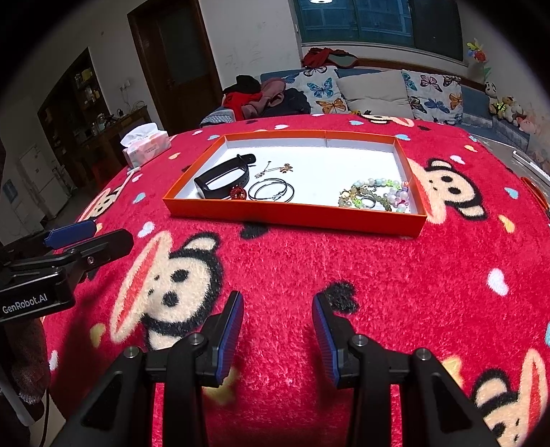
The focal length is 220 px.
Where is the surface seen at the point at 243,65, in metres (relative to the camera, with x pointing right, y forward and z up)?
(-0.297, 1.702, 1.528)

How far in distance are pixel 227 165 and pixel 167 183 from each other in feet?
0.431

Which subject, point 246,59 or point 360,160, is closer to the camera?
point 360,160

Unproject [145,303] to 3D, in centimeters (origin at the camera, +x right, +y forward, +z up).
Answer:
(-13.0, 18.3, -7.8)

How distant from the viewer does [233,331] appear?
0.090m

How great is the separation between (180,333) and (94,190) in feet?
10.900

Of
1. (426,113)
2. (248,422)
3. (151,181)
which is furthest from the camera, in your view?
(426,113)

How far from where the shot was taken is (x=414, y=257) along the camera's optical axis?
0.571 ft

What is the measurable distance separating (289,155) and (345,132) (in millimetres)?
100

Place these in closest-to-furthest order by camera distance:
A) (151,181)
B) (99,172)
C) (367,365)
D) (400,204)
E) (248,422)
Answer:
1. (367,365)
2. (248,422)
3. (400,204)
4. (151,181)
5. (99,172)

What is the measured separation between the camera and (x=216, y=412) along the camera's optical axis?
106 mm

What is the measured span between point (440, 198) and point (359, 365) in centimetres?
25.6

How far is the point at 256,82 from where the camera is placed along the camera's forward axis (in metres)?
1.448

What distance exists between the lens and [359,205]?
0.763 feet

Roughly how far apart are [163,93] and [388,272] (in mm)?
2840

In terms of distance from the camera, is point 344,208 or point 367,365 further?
point 344,208

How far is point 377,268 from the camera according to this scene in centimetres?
17.5

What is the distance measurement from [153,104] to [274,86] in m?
1.578

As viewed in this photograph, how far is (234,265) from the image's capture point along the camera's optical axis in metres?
0.202

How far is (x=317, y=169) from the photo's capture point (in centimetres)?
30.0

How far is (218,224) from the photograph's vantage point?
25.0 centimetres

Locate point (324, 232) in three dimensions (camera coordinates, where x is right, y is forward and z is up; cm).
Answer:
(5.0, 21.8, -0.9)

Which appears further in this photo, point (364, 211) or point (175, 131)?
point (175, 131)
